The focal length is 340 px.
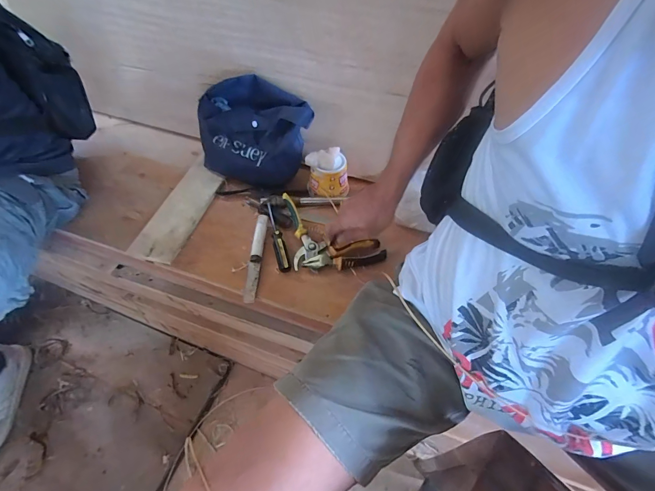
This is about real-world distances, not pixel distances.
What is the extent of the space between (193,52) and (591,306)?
0.847 m

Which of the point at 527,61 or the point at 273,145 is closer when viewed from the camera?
the point at 527,61

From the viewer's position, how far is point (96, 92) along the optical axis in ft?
2.868

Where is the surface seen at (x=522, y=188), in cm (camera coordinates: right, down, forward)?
(12.2, -3.6, 21.2)

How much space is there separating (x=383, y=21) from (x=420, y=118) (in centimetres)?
28.9

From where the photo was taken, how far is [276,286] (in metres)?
0.615

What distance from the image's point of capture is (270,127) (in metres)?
0.667

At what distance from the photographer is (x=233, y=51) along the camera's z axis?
71.5 cm

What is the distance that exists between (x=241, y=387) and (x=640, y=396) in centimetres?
71.5

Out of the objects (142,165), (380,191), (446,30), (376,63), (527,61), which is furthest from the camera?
(142,165)

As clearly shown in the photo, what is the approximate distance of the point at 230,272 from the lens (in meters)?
0.633

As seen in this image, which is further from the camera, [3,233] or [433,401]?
[3,233]

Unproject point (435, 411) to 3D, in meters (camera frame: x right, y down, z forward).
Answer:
(0.129, 0.198, 0.403)

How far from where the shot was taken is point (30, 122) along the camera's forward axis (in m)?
0.613

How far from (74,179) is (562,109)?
84.7cm

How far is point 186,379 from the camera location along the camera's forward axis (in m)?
0.785

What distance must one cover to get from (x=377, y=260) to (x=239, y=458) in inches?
16.01

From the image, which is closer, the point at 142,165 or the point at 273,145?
the point at 273,145

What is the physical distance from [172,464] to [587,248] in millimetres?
812

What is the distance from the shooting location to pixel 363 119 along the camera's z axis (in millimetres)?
701

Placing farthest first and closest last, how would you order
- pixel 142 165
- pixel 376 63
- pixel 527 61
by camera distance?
pixel 142 165 > pixel 376 63 > pixel 527 61

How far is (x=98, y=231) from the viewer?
0.682 meters

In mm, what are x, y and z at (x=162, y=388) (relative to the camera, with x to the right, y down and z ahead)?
(-379, 327, 775)
